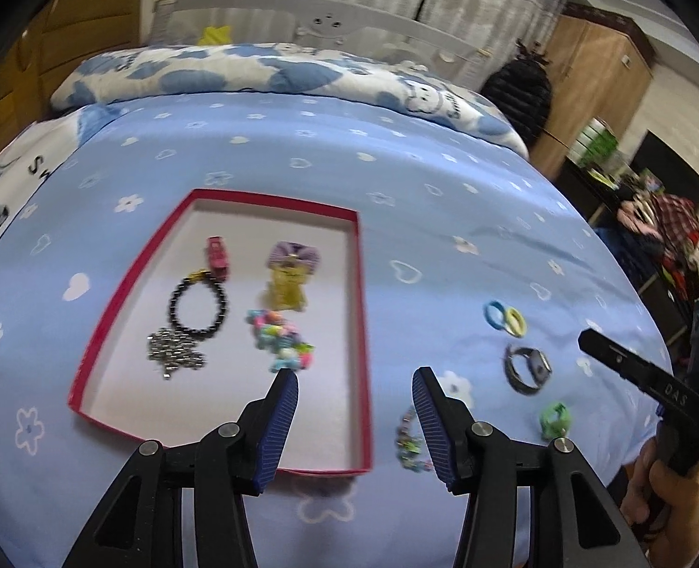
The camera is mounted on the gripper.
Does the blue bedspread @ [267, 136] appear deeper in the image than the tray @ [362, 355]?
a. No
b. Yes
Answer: b
